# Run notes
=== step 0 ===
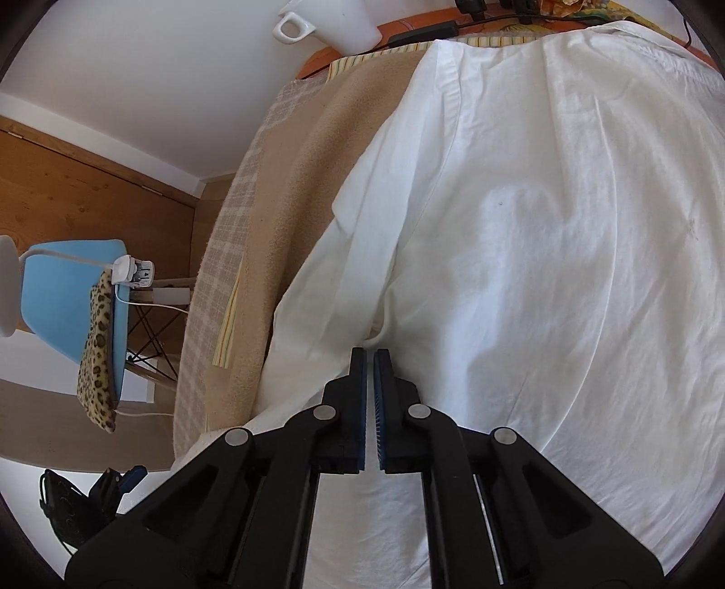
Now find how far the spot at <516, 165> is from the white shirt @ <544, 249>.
4.3 cm
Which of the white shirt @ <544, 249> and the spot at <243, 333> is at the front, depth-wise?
the white shirt @ <544, 249>
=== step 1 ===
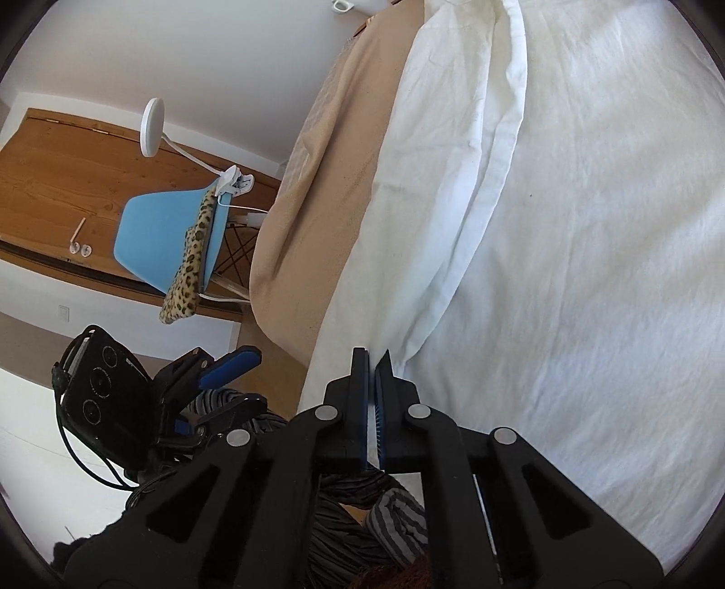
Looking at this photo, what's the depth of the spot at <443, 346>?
12.0 cm
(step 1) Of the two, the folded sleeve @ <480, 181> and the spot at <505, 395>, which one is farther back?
the folded sleeve @ <480, 181>
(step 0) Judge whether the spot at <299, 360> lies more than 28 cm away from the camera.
no
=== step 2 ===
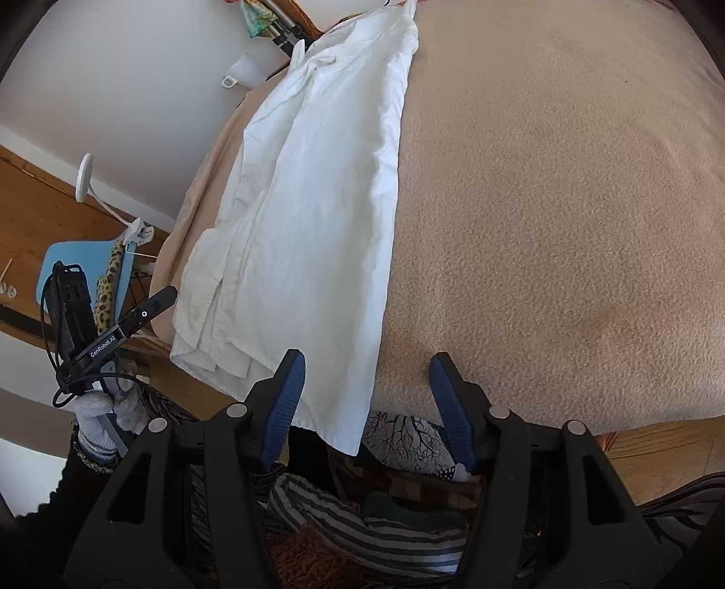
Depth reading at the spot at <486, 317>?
11.3 cm
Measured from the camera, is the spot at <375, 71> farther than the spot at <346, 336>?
yes
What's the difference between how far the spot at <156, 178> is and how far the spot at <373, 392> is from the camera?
91.1 cm
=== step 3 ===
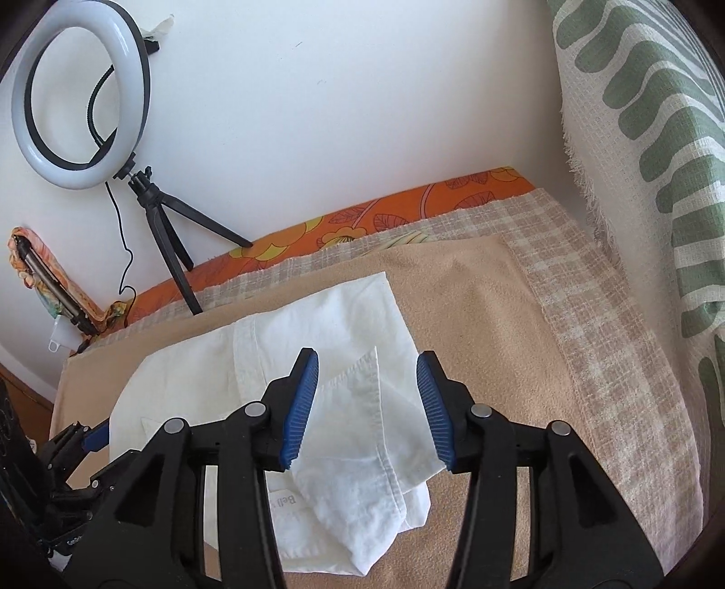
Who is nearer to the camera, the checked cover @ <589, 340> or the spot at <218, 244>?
the checked cover @ <589, 340>
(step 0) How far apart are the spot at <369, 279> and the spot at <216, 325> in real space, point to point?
19.2 cm
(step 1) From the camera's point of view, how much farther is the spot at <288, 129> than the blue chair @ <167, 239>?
29.0 cm
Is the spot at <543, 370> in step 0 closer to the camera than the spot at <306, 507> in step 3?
yes
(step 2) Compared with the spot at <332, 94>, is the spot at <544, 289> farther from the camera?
no
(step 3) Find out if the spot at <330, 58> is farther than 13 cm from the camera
yes
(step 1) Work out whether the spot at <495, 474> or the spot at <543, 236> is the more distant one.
the spot at <543, 236>
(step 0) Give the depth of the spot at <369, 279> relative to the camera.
12.2 cm
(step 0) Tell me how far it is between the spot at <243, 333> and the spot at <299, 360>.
5.7 cm
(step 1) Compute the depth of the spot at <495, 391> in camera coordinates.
9.4 cm
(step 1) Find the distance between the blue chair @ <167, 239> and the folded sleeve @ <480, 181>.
105.5 cm
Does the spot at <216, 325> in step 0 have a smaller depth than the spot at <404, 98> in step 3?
yes
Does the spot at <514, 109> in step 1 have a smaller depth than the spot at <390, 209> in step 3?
yes
